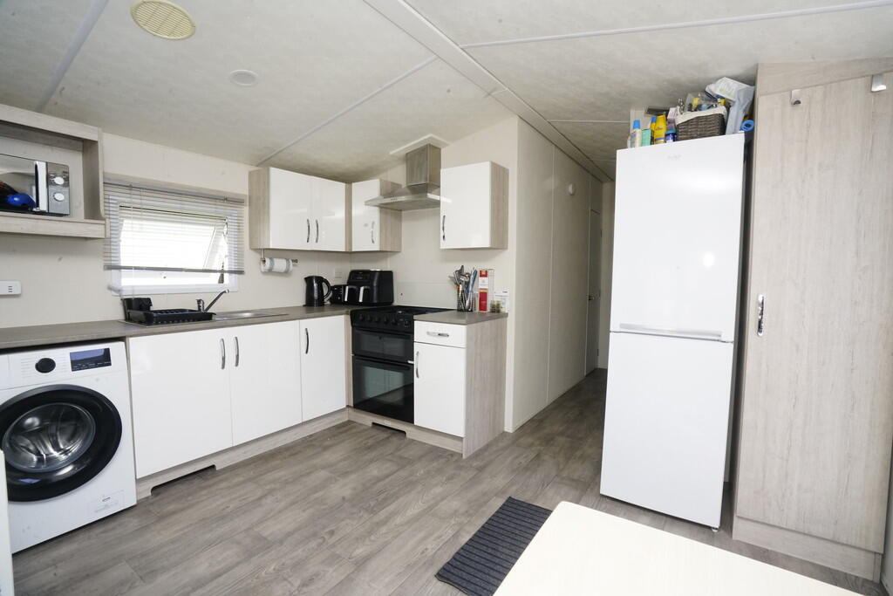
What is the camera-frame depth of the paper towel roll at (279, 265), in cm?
316.9
